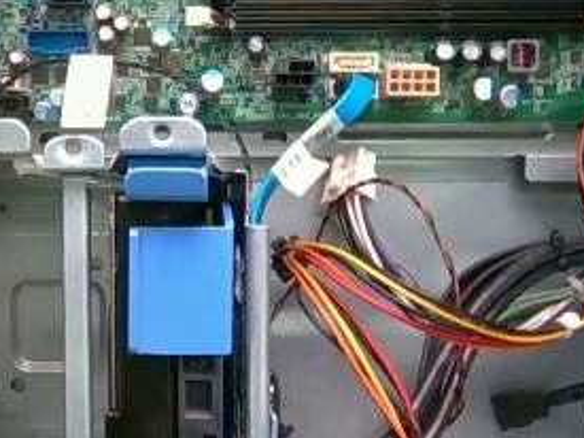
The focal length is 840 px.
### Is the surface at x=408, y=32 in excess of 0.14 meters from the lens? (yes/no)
yes

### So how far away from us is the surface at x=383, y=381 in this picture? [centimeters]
26.0 centimeters

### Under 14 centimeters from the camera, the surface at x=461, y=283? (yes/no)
no

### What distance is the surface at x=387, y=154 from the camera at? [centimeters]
32.4 centimeters

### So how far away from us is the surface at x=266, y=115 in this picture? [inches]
12.2 inches

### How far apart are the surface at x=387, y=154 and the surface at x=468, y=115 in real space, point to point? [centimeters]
3.1 centimeters

